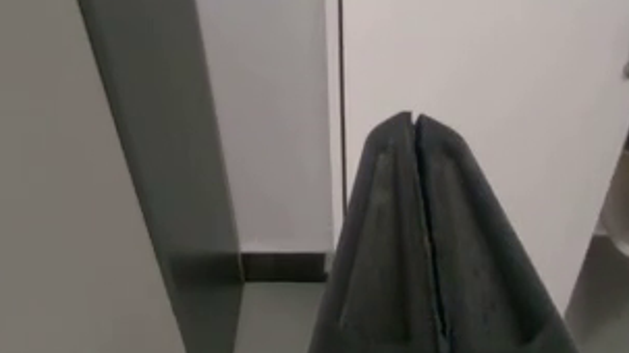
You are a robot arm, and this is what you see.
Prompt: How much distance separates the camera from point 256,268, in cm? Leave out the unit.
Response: 123

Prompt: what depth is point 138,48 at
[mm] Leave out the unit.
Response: 648

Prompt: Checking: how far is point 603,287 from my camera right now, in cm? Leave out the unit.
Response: 100

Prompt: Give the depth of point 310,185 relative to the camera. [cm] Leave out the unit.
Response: 109

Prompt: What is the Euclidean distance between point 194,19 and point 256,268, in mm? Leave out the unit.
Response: 514

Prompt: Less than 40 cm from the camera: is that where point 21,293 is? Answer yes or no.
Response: no

